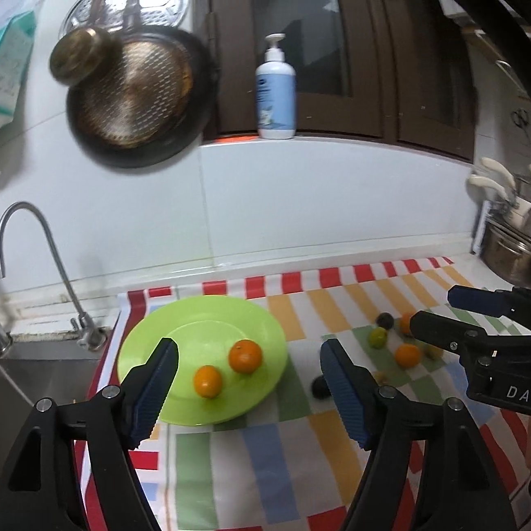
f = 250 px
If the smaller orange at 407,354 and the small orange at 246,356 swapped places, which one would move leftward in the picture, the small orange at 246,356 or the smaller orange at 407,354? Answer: the smaller orange
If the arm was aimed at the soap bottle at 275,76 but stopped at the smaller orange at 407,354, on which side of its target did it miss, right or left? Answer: right
